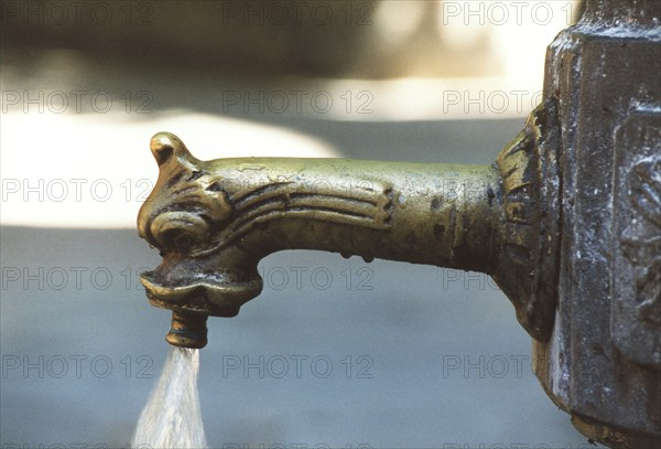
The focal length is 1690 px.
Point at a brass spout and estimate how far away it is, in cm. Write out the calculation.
Location: (346, 224)
Opposite edges: (141, 231), (554, 214)
Size in the image = sqrt((554 - 141)^2 + (231 - 214)^2) = 413 px
Real size ≈ 17.6 cm
Depth = focal length * real size / size in the image = 1690 * 17.6 / 413 = 72.0 cm
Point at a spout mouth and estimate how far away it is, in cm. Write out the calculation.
Location: (202, 294)
Opposite edges: (147, 292), (257, 295)
Size in the image = sqrt((257 - 147)^2 + (295 - 292)^2) = 110 px
Real size ≈ 4.7 cm
Depth = focal length * real size / size in the image = 1690 * 4.7 / 110 = 72.2 cm
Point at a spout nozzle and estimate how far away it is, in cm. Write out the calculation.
Location: (187, 330)
Opposite edges: (168, 332), (206, 329)
Size in the image = sqrt((206 - 168)^2 + (332 - 329)^2) = 38 px
Real size ≈ 1.7 cm
Depth = focal length * real size / size in the image = 1690 * 1.7 / 38 = 75.6 cm
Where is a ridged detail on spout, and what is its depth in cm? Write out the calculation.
Location: (531, 222)
Opposite edges: (529, 332), (540, 105)
Size in the image = sqrt((540 - 529)^2 + (332 - 105)^2) = 227 px
Real size ≈ 9.5 cm
Depth = focal length * real size / size in the image = 1690 * 9.5 / 227 = 70.7 cm
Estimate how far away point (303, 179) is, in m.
0.72
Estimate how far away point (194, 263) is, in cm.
72.7
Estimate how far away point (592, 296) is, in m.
0.68
